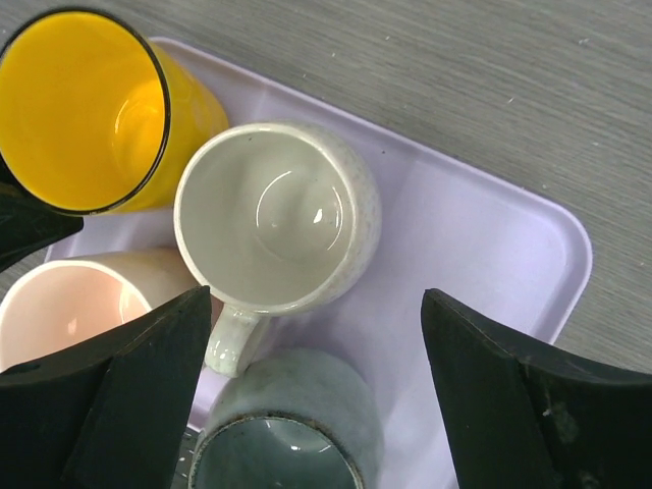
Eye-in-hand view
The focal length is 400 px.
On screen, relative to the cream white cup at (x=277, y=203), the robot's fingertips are lower.
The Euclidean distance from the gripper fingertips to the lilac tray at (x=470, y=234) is 5.0 in.
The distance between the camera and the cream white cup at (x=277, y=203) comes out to 9.7 in.
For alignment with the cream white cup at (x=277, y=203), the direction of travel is left.
